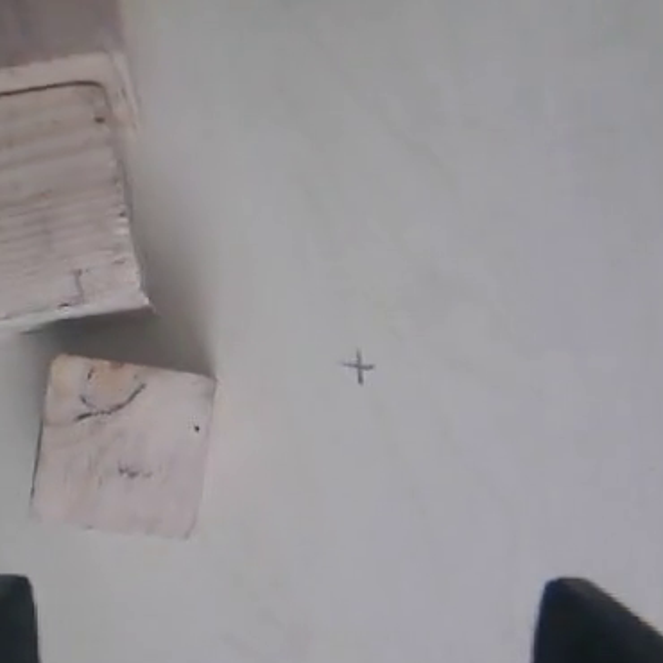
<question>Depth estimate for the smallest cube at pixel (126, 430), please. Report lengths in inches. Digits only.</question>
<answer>8.0</answer>
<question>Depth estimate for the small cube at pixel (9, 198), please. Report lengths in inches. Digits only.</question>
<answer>7.7</answer>
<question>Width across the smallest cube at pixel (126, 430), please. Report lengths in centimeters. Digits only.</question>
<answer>3.8</answer>
